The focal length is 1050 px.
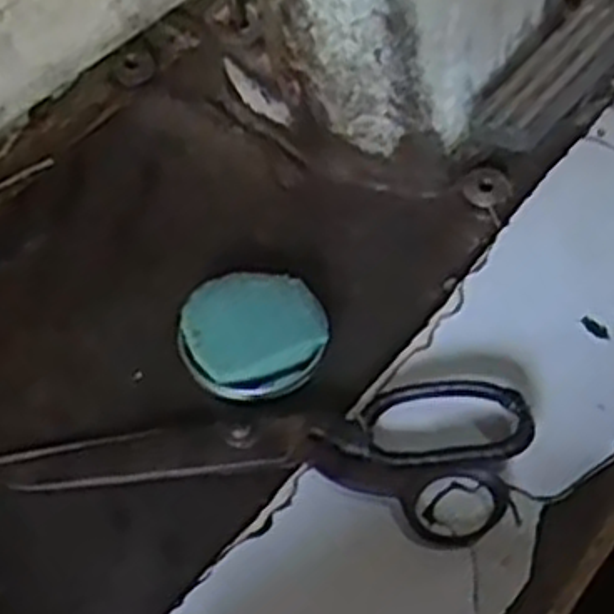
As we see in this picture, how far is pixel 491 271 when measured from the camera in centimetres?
42.5

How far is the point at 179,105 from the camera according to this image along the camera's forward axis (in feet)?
1.642

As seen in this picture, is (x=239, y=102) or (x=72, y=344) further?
(x=239, y=102)

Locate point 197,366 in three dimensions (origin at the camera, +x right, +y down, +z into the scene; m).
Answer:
(-0.040, 0.023, 0.405)

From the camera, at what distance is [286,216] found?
0.457 meters

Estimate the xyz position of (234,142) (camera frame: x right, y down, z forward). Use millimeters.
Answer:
(-30, -71, 487)

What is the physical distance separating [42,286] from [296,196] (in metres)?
0.110

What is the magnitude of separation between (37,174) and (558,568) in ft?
0.913

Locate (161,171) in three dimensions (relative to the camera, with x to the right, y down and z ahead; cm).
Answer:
(-6.0, -5.6, 47.5)

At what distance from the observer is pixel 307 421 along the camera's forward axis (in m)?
0.384

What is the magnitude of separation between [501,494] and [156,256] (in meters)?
0.175

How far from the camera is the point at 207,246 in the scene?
44.9 centimetres

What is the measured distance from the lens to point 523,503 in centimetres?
36.6

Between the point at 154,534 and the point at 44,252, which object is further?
the point at 44,252

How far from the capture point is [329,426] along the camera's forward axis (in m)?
0.383

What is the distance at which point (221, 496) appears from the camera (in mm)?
380

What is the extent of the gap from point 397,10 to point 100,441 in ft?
0.608

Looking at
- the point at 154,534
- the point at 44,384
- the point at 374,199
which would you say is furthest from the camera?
the point at 374,199

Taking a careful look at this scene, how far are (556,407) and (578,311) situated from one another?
0.046m

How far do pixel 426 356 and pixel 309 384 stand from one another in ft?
0.151

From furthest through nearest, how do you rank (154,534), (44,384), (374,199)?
(374,199), (44,384), (154,534)

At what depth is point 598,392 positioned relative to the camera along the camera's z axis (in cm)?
39.1

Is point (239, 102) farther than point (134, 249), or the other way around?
point (239, 102)
